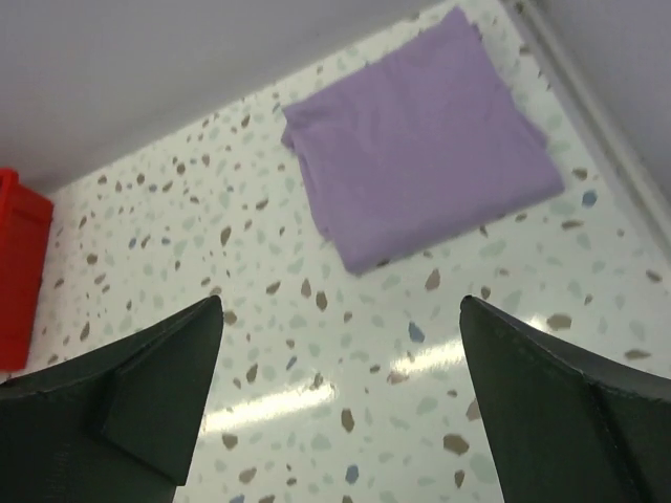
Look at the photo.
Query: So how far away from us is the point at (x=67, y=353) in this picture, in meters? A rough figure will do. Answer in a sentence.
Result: From the viewpoint of this photo, the point at (x=67, y=353) is 0.53 meters away.
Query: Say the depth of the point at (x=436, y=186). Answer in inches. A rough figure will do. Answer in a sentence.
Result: The camera is separated from the point at (x=436, y=186) by 16 inches.
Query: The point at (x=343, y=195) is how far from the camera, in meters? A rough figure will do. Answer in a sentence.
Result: Looking through the camera, the point at (x=343, y=195) is about 0.41 meters away.
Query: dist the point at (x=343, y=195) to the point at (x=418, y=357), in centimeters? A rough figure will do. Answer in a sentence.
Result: The estimated distance from the point at (x=418, y=357) to the point at (x=343, y=195) is 17 centimeters.
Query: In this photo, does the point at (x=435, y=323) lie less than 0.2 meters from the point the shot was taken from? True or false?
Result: False.
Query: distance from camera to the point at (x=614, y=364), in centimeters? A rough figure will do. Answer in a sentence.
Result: Measured from the camera, the point at (x=614, y=364) is 9 centimeters away.
